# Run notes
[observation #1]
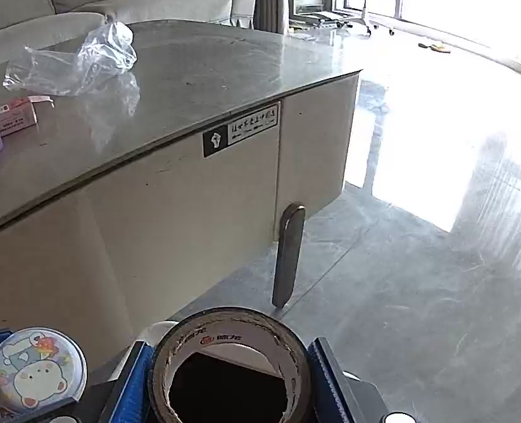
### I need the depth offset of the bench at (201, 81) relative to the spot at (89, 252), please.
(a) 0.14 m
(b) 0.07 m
(a)

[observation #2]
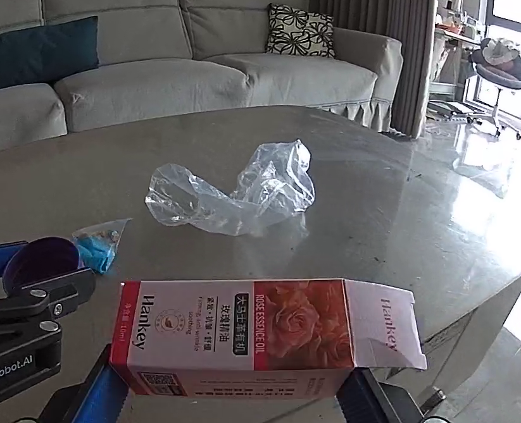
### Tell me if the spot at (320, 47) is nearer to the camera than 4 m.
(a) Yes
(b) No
(a)

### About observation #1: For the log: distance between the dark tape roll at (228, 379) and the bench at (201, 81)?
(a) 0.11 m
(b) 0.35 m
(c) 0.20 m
(b)

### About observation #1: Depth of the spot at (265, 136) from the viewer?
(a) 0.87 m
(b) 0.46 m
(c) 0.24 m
(b)

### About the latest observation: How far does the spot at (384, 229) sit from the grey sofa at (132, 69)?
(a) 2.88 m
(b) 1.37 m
(b)

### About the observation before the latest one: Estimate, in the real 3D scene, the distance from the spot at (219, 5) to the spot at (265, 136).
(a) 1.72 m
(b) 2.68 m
(a)

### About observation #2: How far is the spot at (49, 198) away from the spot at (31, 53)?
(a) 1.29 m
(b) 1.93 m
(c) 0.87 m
(a)

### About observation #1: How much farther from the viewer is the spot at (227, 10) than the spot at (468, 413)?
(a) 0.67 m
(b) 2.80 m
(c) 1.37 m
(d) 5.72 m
(c)

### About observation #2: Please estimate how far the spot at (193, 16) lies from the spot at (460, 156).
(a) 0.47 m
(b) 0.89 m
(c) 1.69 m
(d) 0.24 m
(c)

